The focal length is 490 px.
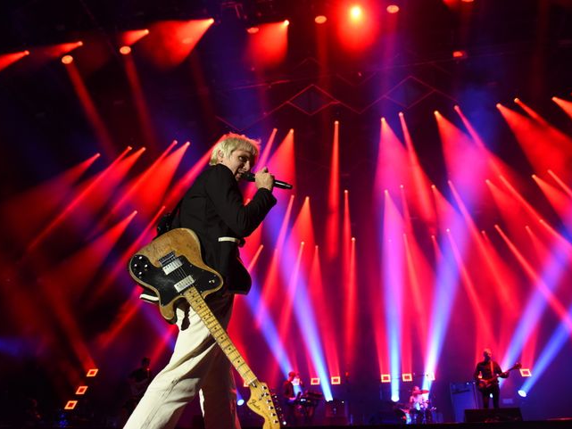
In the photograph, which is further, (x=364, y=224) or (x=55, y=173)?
(x=364, y=224)

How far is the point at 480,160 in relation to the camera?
33.5ft

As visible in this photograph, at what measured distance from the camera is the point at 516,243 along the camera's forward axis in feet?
41.7

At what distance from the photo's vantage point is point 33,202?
9271 mm

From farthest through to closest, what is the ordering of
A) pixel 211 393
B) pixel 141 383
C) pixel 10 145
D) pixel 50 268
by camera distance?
pixel 50 268 > pixel 10 145 > pixel 141 383 > pixel 211 393

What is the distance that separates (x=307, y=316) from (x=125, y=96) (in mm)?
7921

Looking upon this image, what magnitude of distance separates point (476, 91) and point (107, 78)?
6294mm

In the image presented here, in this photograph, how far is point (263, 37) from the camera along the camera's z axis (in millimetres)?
7388

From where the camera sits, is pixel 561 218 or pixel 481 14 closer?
pixel 481 14

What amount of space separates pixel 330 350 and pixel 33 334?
745 centimetres

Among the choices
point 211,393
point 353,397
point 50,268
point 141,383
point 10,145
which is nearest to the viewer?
point 211,393

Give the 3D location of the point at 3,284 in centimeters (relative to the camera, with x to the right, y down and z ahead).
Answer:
(-583, 145, 989)

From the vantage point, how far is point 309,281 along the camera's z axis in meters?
13.7

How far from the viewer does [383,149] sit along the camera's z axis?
32.9 ft

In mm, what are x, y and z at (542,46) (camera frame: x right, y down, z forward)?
(3929, -2567, 7584)

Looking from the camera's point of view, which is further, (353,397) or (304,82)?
(353,397)

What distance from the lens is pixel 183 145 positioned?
980 centimetres

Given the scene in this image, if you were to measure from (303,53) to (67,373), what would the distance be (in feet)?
30.3

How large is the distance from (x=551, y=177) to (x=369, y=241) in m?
4.45

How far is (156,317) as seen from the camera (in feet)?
43.1

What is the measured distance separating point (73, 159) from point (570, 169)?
992 cm

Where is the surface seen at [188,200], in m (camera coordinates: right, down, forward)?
(-0.44, -0.06, 2.18)

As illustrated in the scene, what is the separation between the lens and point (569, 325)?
1232cm
